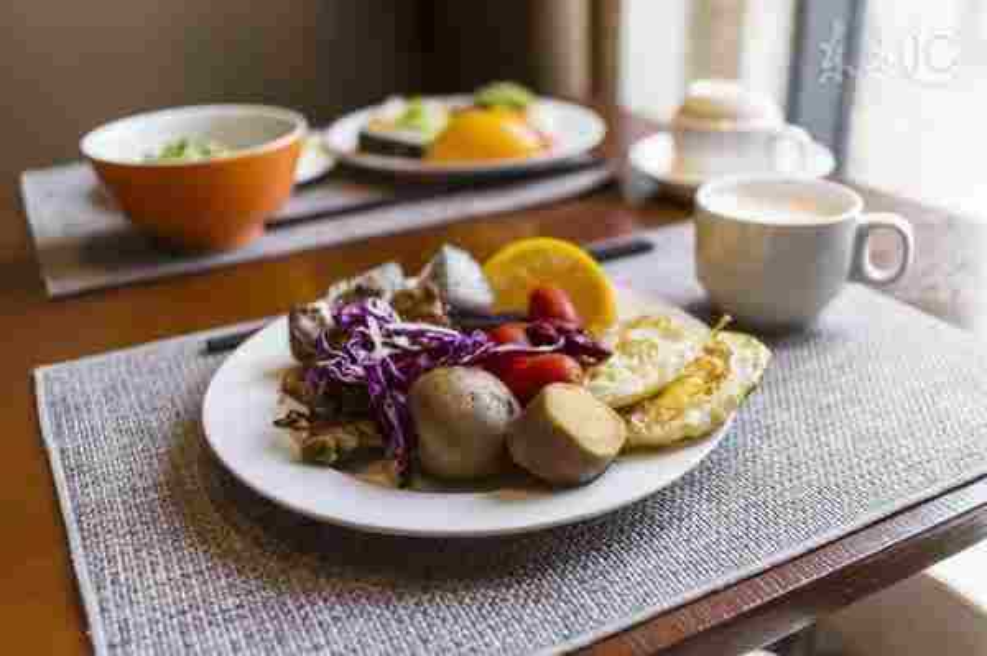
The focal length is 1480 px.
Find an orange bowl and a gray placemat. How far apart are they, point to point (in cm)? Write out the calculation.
Orange bowl: at (199, 183), depth ≈ 86.8 cm
Gray placemat: at (130, 257), depth ≈ 90.1 cm
Offset across the image ≈ 6.4 cm
Depth offset = 90.1 - 86.8 = 3.3 cm
Distance = √(offset across the image² + depth offset²) = √(6.4² + 3.3²) = 7.2 cm
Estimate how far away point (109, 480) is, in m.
0.66
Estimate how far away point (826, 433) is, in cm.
66.5
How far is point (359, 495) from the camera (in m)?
0.61
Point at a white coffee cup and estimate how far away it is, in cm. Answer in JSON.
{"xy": [787, 247], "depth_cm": 72.5}
